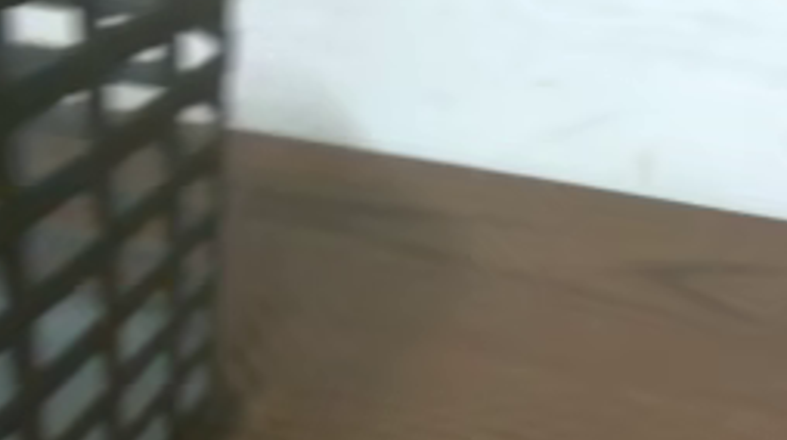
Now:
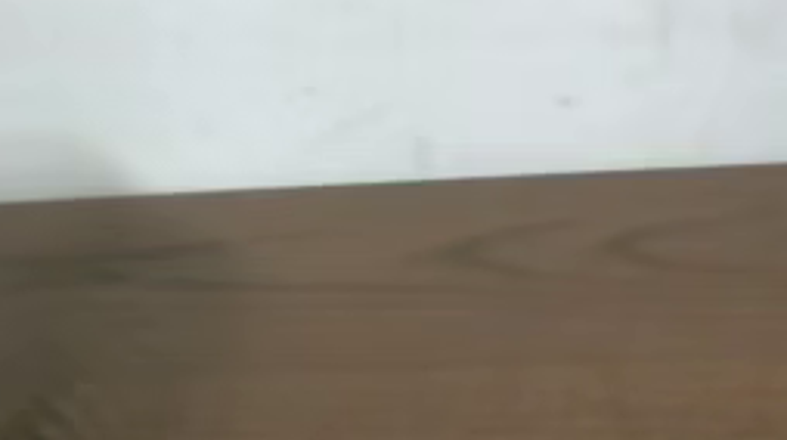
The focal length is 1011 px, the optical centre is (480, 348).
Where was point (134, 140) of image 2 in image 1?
[372, 97]
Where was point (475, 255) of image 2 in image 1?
[682, 282]
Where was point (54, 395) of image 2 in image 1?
[263, 323]
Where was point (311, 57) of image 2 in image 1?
[561, 53]
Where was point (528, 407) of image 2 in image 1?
out of view
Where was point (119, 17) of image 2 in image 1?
out of view
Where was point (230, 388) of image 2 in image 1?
[428, 357]
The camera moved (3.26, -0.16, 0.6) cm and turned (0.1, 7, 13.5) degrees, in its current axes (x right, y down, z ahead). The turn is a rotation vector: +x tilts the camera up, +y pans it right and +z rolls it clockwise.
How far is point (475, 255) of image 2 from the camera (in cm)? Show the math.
In image 1: (682, 282)
Lens distortion: small
Corrected for the turn = (682, 282) rotated by (-0.1, -7, -13.5) degrees = (537, 255)
Shift in x = 537 − 475 = 62 px
Pixels from centre = 537 − 480 = 57 px
Depth = (focal length × move right − pixels from centre × move ahead) / shift = (1011 × 3.26 − 57 × 0.6) / 62 = (3295.86 − 34.2) / 62 = 3261.66 / 62 = 52.6 cm
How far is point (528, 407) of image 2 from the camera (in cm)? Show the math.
In image 1: out of view, so can't triangulate
Depth ≈ 40.8 cm
